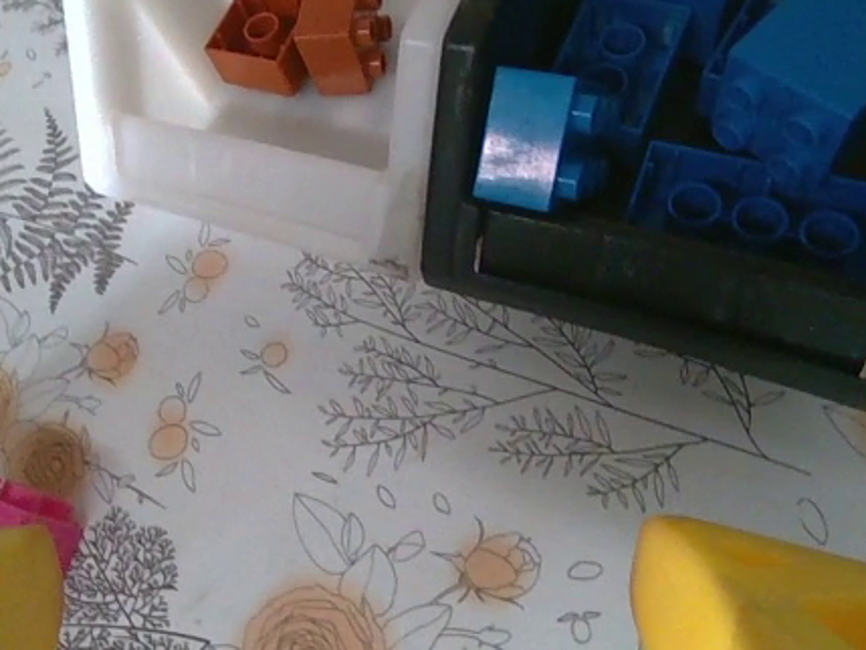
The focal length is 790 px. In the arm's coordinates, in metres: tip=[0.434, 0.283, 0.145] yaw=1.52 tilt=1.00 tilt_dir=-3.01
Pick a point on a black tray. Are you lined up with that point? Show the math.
Black tray: pixel (655, 283)
Spot straight below the gripper: (478, 646)
Offset right in the image ≈ 0.054 m
Offset up in the image ≈ 0.072 m
Image right, in the arm's axes = (cos(yaw), sin(yaw)) = (cos(1.52), sin(1.52)) = (0.051, 0.999)
Image up, in the arm's axes = (-sin(yaw), cos(yaw)) = (-0.999, 0.051)
Move = offset right × image right + offset up × image up = 0.054 × (0.051, 0.999) + 0.072 × (-0.999, 0.051) = (-0.069, 0.058) m
New position = tip + move = (0.434, 0.283) + (-0.069, 0.058) = (0.365, 0.341) m
Distance to move = √((-0.069)² + 0.058²) = 0.090 m
Lined up (within 0.02 m)? 0.090 ≥ 0.02, so no
